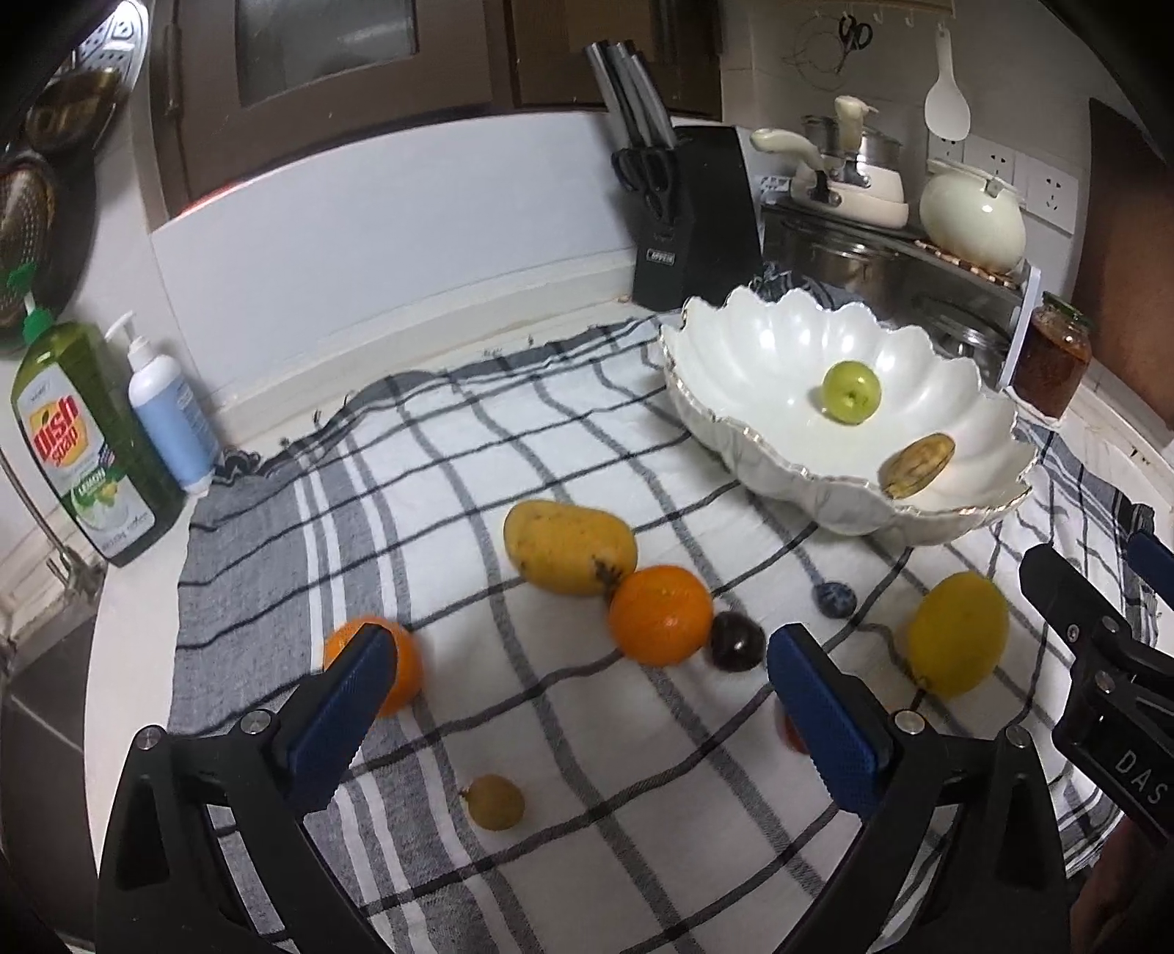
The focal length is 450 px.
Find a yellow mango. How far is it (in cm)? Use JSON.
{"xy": [564, 548], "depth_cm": 20.6}
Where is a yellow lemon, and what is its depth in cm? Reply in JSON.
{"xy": [960, 621], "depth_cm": 14.1}
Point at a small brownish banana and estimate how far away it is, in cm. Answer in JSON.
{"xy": [915, 468], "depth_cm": 23.2}
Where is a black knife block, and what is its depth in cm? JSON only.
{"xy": [706, 253], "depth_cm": 43.2}
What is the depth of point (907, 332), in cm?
31.3
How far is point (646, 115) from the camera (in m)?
0.32
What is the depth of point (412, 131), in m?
0.30
